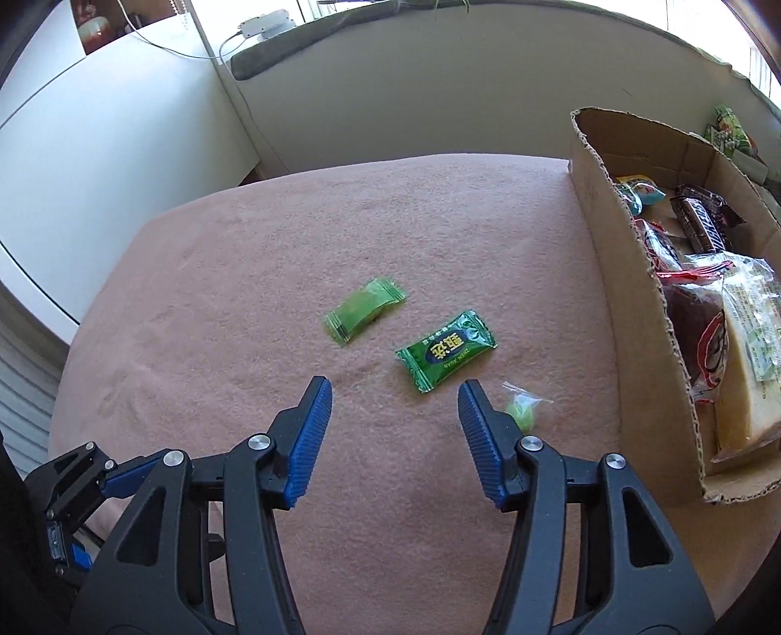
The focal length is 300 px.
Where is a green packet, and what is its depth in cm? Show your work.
Position in the image: (440, 353)
Edges: (435, 331), (459, 367)
Apparent span = sqrt((459 - 435)^2 + (367 - 331)^2) = 43 px
Real span: about 2.2 cm
Depth = focal length * real span / apparent span = 300 * 2.2 / 43 = 15.3 cm
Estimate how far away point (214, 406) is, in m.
0.160
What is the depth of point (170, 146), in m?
0.429
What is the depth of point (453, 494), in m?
0.108
